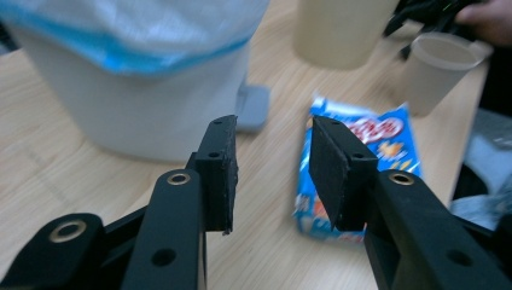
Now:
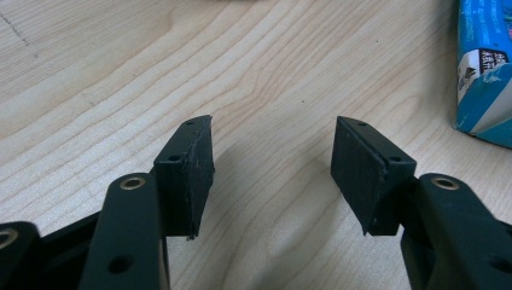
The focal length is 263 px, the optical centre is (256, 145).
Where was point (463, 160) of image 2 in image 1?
[300, 251]
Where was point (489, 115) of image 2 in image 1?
[304, 229]
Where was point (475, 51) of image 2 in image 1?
[298, 196]
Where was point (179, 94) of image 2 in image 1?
hidden
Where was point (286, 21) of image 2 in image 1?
hidden
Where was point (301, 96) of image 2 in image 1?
hidden
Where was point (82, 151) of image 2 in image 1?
hidden
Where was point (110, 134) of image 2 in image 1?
hidden
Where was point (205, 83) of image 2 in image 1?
hidden
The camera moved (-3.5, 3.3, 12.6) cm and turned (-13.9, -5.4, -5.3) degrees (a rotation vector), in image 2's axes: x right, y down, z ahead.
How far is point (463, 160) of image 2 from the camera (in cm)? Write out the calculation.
Match in image 1: (300, 251)
Lens distortion: small
Without the rotation = (300, 251) rotated by (13.9, 5.4, 5.3) degrees = (316, 188)
Disparity in x = 316 - 463 = -147 px
Pixels from centre = 316 - 256 = 60 px
Depth = (focal length × move right - pixels from centre × move ahead) / disparity = (263 × (-3.5) - 60 × 12.6) / (-147) = (-920.5 - 756) / (-147) = -1676.5 / (-147) = 11.4 cm
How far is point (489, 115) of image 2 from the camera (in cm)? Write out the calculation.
Match in image 1: (304, 229)
Lens distortion: small
Without the rotation = (304, 229) rotated by (13.9, 5.4, 5.3) degrees = (322, 169)
Disparity in x = 322 - 489 = -167 px
Pixels from centre = 322 - 256 = 66 px
Depth = (focal length × move right - pixels from centre × move ahead) / disparity = (263 × (-3.5) - 66 × 12.6) / (-167) = (-920.5 - 831.6) / (-167) = -1752.1 / (-167) = 10.5 cm
